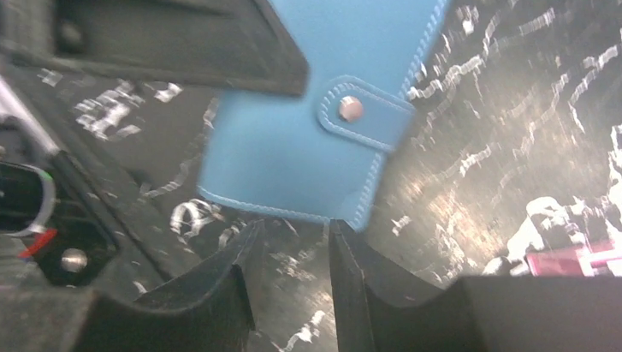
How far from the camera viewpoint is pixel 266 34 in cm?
12.0

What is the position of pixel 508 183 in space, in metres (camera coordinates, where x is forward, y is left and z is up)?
(0.267, -0.141, -0.006)

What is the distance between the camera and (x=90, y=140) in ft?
1.133

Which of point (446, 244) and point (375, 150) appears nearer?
point (375, 150)

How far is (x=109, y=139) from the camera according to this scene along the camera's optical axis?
0.340 m

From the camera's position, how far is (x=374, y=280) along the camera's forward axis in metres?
0.084

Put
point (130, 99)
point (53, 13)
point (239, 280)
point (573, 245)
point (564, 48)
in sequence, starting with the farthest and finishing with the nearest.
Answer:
point (130, 99)
point (564, 48)
point (573, 245)
point (239, 280)
point (53, 13)

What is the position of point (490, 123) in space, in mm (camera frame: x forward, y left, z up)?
(276, -132, 38)

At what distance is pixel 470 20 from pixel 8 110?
44.8 centimetres

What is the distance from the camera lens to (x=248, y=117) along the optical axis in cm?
13.6

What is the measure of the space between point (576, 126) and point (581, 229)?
2.83 inches

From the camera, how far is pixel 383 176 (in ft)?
0.935

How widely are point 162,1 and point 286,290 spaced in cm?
22.9

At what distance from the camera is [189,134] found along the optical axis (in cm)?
32.4

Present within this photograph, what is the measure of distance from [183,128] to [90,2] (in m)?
0.237

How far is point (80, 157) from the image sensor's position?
0.349 metres

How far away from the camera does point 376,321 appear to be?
0.080 m

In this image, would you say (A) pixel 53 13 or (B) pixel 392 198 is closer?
(A) pixel 53 13

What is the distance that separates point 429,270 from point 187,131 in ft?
0.751

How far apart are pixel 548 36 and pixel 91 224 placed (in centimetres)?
40.4

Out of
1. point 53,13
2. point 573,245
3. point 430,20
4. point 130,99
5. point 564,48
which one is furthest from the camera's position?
point 130,99

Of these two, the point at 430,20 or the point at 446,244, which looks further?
the point at 446,244

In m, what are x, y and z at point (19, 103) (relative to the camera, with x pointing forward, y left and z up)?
(0.371, 0.301, 0.075)
